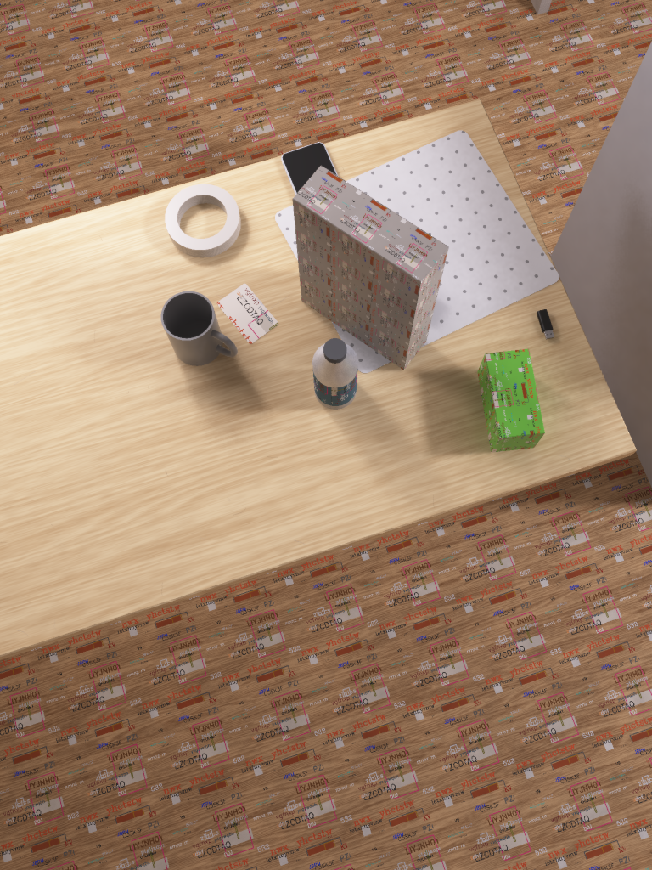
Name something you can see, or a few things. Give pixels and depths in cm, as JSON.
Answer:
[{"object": "mug", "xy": [191, 323], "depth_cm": 132.1}]

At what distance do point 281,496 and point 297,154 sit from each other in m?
0.55

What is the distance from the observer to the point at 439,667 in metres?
1.88

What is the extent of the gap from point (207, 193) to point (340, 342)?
15.22 inches

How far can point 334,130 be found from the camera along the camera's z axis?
227.1 cm

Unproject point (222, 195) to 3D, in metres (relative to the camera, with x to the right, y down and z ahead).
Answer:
(-0.159, -0.366, 1.361)

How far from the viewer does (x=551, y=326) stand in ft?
4.28

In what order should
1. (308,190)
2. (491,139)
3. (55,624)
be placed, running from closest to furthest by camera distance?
(308,190)
(55,624)
(491,139)

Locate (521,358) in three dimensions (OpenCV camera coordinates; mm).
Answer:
(269, -105, 1224)

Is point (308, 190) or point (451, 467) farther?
point (451, 467)

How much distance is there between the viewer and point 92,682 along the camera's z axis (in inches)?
73.99

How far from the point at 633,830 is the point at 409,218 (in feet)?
4.24

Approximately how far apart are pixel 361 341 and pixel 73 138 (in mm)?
1342

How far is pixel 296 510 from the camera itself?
1.24 m

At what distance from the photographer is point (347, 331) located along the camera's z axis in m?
1.31

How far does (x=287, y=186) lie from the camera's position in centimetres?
139.2

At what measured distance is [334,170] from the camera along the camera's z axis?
138.8cm

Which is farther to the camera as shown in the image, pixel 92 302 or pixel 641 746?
pixel 641 746
